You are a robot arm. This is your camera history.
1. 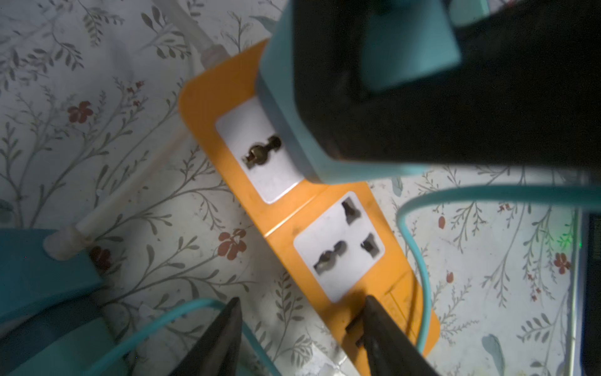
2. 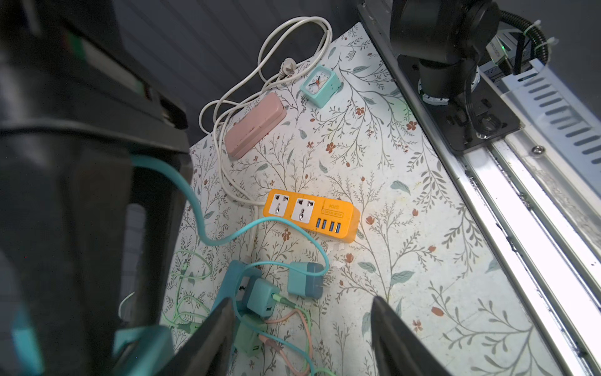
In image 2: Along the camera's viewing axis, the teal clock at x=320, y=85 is 40.9 centimeters out.
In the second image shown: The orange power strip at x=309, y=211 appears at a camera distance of 31.5 centimeters.
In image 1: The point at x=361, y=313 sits 9.8 centimeters from the camera.
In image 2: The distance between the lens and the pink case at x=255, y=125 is 47.0 centimeters.
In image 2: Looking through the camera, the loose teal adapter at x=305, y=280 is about 28.4 centimeters away.
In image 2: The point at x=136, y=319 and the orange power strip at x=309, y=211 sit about 24.7 centimeters from each other.
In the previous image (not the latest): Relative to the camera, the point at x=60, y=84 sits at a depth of 13.7 centimeters.
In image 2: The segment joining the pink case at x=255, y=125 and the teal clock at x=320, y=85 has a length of 16.2 centimeters.
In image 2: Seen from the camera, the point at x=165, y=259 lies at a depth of 8.4 centimeters.
